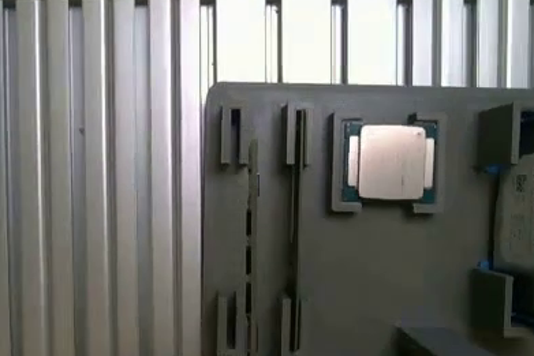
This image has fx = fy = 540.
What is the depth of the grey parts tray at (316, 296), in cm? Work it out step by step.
Physical size ≈ 16.9 cm
Opposite edges: (204, 247), (487, 255)
Apparent size = √((487 − 204)² + (255 − 247)²) = 283 px
Distance from the camera = focal length × physical size ÷ apparent size = 540 × 16.9 ÷ 283 = 32.2 cm
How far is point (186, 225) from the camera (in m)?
0.33
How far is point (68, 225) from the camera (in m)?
0.33
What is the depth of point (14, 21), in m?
0.33
